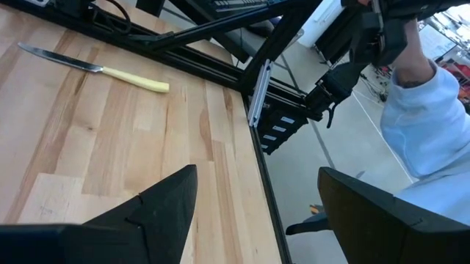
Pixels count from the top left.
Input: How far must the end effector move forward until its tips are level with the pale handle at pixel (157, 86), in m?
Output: approx. 0.328 metres
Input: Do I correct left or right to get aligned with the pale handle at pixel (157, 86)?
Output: left
